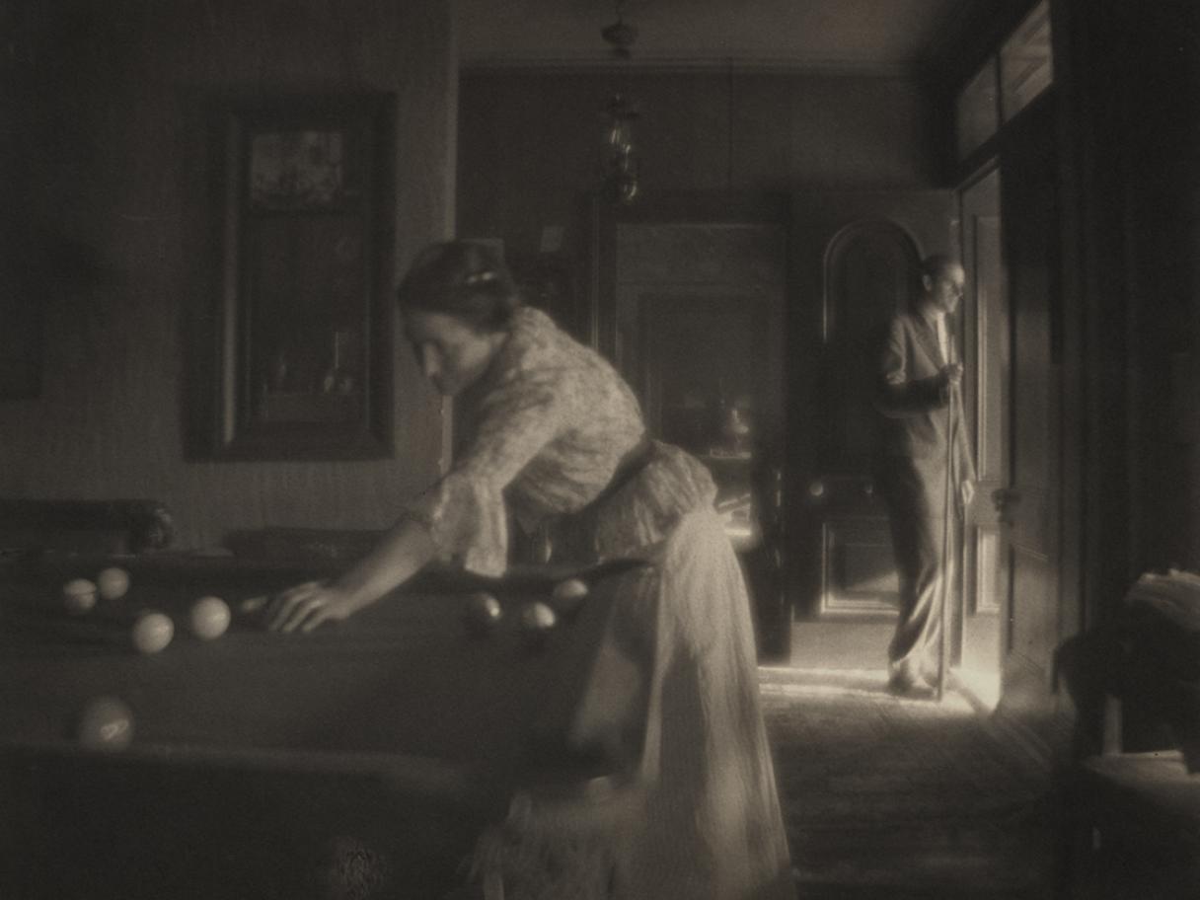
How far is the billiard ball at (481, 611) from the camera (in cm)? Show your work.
Opposite edges: (484, 591), (484, 636)
Actual size ≈ 6.2 cm
Size in the image = 636 - 591 = 45 px
Focal length ≈ 950 px
Distance = focal length * actual size / size in the image = 950 * 6.2 / 45 = 130.9 cm
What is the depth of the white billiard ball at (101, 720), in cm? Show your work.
Opposite edges: (77, 725), (134, 725)
Actual size ≈ 5.0 cm
Size in the image = 134 - 77 = 57 px
Distance = focal length * actual size / size in the image = 950 * 5.0 / 57 = 83.3 cm
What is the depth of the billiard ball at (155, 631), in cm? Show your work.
Opposite edges: (153, 612), (153, 654)
Actual size ≈ 5.7 cm
Size in the image = 654 - 612 = 42 px
Distance = focal length * actual size / size in the image = 950 * 5.7 / 42 = 128.9 cm
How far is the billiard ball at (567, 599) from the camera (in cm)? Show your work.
Opposite edges: (551, 595), (587, 595)
Actual size ≈ 5.5 cm
Size in the image = 587 - 551 = 36 px
Distance = focal length * actual size / size in the image = 950 * 5.5 / 36 = 145.1 cm
